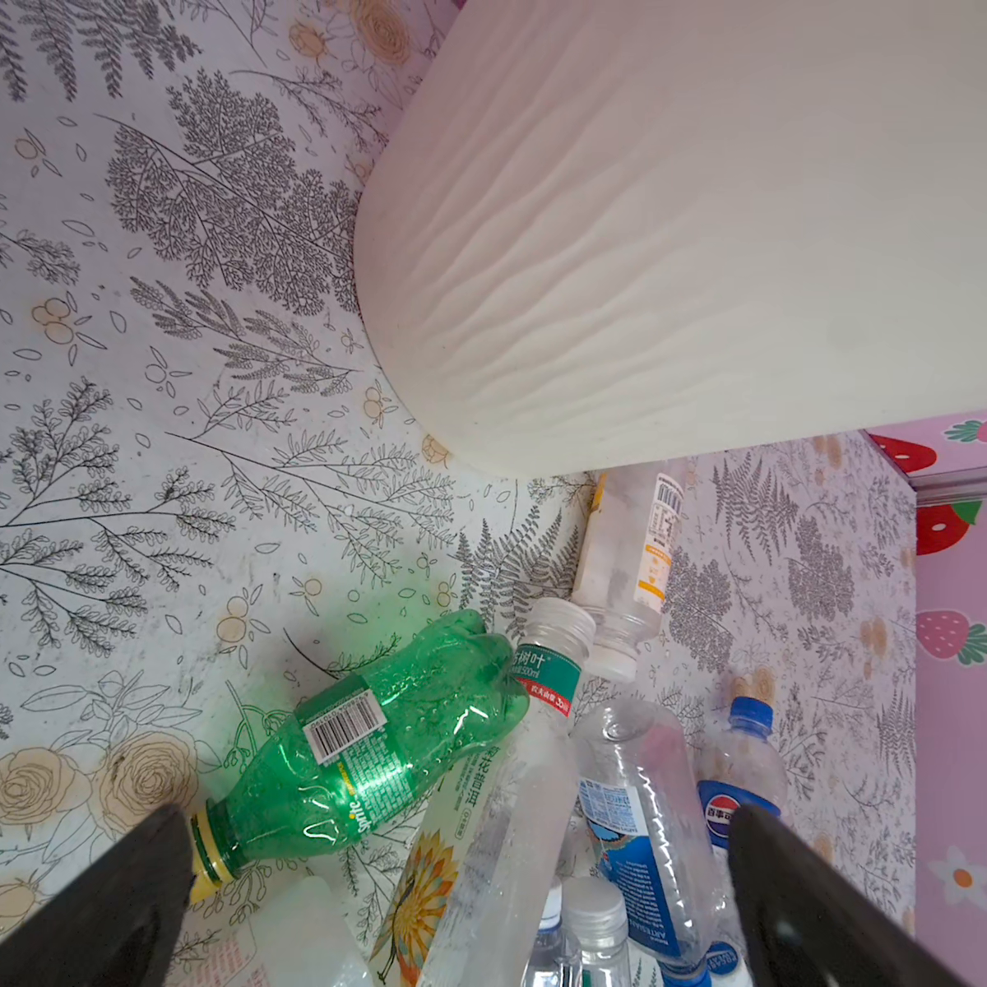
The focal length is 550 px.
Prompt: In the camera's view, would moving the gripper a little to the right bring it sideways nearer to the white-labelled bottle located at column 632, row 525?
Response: Yes.

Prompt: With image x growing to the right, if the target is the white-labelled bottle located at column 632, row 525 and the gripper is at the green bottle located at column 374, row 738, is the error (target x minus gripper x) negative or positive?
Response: Positive.

